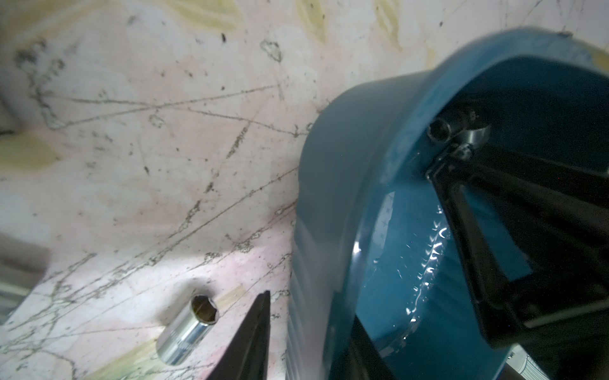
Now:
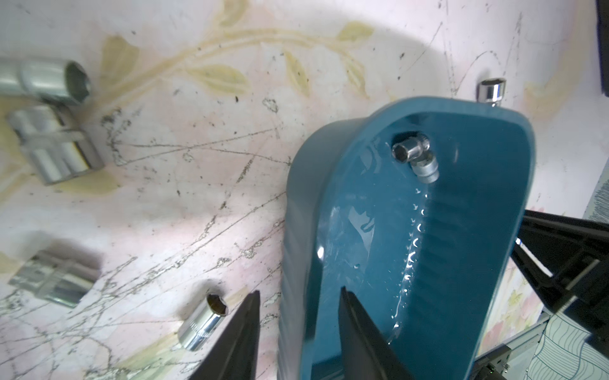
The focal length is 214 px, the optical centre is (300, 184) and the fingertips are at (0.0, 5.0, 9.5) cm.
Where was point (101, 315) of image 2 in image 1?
[56, 324]
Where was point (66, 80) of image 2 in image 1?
out of view
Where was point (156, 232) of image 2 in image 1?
[119, 222]
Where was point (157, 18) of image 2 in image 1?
out of view
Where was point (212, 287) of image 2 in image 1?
[200, 286]
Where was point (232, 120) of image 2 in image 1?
[218, 69]
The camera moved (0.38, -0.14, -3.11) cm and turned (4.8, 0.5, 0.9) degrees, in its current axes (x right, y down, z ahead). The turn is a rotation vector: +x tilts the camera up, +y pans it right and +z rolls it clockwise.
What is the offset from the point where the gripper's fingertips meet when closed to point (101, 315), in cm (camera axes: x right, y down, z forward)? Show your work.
In image 1: (56, 324)
Lens distortion: small
Corrected for the turn = (56, 324) rotated by (-4.8, -0.5, -0.9) degrees = (39, 357)
Parallax in x = 39 - 101 = -62 px
Pixels from centre = 39 - 300 = -261 px
Depth = (focal length * move right - pixels from centre * move ahead) / parallax = (214 * 0.38 - (-261) * (-3.11)) / (-62) = (81.32 - 811.71) / (-62) = -730.39 / (-62) = 11.8 cm
Right of the camera ~ -11.0 cm
Down from the camera ~ 6.8 cm
From the fingertips = (right, down, depth) - fingertips = (-11.0, 6.8, 11.8) - (0.0, 5.0, 9.5) = (-11.0, 1.8, 2.3) cm
Would closing now pinch that exact spot? no
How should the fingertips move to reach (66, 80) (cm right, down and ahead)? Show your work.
In image 1: out of view, so can't triangulate
Depth ~ 7.9 cm
Right of the camera ~ -8.6 cm
Down from the camera ~ -3.6 cm
From the fingertips = (right, down, depth) - fingertips = (-8.6, -3.6, 7.9) - (0.0, 5.0, 9.5) = (-8.6, -8.6, -1.6) cm
Would closing now pinch that exact spot? no
